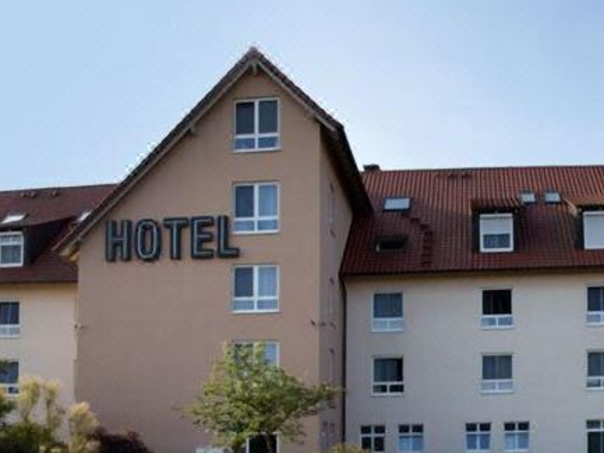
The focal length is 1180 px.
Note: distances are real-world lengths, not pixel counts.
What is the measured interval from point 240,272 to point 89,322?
5493mm

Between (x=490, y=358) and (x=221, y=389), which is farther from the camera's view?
(x=490, y=358)

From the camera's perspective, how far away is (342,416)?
4232 centimetres

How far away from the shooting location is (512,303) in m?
42.2

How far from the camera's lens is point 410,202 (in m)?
46.4

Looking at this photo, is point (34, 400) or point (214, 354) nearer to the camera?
point (34, 400)

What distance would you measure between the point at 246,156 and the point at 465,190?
11570 mm

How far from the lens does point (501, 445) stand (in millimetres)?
41342

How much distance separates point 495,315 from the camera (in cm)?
4227

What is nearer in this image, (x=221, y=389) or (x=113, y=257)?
(x=221, y=389)

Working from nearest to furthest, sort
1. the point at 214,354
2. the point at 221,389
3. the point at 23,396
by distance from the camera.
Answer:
the point at 221,389 < the point at 23,396 < the point at 214,354

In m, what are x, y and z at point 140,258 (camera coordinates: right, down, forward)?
(-5.46, 1.09, 40.07)

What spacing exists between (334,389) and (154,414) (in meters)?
13.3

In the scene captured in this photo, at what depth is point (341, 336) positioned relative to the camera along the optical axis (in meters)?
42.5

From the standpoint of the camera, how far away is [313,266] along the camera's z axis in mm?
38360

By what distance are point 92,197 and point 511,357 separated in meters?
20.5

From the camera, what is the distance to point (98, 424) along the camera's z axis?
37.2 metres

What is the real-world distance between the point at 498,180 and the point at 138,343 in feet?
55.7

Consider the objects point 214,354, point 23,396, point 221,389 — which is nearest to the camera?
point 221,389

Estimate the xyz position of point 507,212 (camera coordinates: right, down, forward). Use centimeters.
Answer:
(754, -51, 4329)

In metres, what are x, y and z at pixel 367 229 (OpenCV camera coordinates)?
(2.50, 0.11, 45.02)

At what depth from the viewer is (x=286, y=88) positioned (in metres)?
38.5

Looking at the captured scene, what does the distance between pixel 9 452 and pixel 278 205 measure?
16.4 metres
